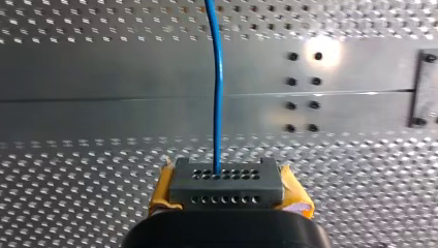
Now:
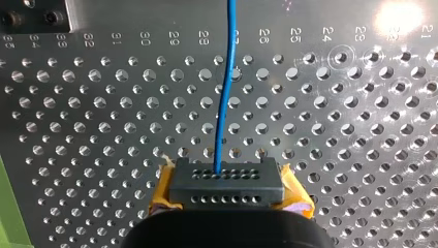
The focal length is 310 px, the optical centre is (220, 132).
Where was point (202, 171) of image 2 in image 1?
on the gripper
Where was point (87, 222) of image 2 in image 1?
out of view
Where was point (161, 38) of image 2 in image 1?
[11, 145]
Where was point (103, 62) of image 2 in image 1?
out of view
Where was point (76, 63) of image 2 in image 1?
out of view
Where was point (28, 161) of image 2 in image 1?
out of view
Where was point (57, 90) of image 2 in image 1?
out of view
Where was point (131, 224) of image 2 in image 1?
out of view
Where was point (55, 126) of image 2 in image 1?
out of view
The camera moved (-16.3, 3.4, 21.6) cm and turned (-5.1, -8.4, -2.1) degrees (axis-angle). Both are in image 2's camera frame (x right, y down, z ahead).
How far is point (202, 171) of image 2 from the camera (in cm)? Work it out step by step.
Same point in image 1: it moves with the camera, so can't triangulate
Depth ≈ 11.7 cm
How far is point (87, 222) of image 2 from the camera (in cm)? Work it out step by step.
Same point in image 1: out of view, so can't triangulate
Depth ≈ 27.9 cm
